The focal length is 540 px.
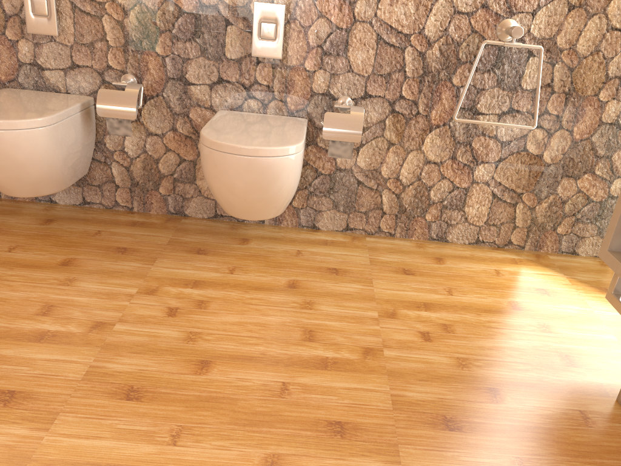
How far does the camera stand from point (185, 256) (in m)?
2.11

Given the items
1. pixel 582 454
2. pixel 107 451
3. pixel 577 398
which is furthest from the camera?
pixel 577 398

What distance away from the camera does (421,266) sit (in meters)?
2.22

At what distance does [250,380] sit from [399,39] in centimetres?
140

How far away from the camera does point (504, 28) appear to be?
6.67 feet

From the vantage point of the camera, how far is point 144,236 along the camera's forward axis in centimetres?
223

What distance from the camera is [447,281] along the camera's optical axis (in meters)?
2.13

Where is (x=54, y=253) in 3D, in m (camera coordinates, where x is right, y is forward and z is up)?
(-0.96, 2.03, -0.08)

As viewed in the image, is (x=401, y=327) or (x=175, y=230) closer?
(x=401, y=327)

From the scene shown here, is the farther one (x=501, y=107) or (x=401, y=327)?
(x=501, y=107)

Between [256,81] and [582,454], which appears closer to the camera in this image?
[582,454]

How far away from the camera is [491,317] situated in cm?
192

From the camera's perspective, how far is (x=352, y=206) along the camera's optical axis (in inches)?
93.7

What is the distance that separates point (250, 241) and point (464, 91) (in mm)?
1049

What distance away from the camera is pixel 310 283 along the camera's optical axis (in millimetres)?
2009

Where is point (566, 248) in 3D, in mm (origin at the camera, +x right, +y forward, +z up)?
(1159, 2432, -70)

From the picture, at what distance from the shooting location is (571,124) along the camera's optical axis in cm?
220

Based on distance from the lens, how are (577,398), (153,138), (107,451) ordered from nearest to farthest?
(107,451) → (577,398) → (153,138)

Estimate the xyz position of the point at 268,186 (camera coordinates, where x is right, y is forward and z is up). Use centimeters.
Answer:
(-15, 186, 16)

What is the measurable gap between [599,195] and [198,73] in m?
1.78

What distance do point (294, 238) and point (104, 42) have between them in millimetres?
1098

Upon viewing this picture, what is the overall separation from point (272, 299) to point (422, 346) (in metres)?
0.53

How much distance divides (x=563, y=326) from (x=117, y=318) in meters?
1.52
